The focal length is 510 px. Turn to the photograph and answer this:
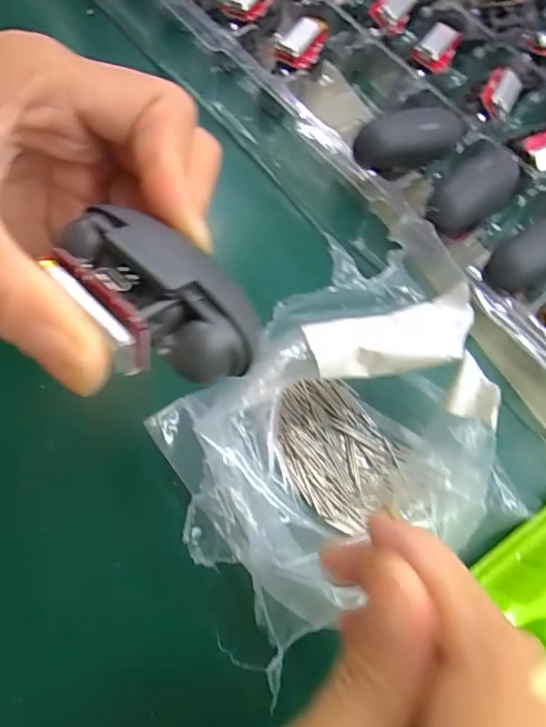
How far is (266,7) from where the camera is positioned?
305mm

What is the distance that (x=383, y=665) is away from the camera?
0.109 m

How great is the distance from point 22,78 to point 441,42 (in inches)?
10.39

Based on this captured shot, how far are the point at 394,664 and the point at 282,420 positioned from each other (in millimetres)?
129

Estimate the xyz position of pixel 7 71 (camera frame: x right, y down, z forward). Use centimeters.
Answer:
(-7.0, -7.8, 13.7)

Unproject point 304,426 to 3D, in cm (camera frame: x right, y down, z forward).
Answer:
(1.4, 2.8, 23.1)

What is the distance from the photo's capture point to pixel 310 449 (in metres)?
0.228

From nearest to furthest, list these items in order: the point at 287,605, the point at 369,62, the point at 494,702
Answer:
the point at 494,702, the point at 287,605, the point at 369,62

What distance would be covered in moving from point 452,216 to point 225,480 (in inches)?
6.32

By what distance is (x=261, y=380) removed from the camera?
0.194 metres

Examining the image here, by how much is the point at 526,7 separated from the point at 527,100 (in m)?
0.089

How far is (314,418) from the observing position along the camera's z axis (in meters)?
0.233

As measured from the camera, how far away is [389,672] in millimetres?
108

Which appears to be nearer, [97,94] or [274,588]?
[97,94]

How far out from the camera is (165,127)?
14.1 cm

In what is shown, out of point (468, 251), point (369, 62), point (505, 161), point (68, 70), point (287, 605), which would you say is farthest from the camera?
point (369, 62)

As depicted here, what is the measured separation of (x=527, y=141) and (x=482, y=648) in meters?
0.271

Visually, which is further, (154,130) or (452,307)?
(452,307)

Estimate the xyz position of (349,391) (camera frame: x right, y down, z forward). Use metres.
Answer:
(0.035, 0.013, 0.238)

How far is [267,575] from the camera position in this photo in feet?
0.626

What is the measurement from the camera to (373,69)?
1.049ft

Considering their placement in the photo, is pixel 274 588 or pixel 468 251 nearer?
pixel 274 588
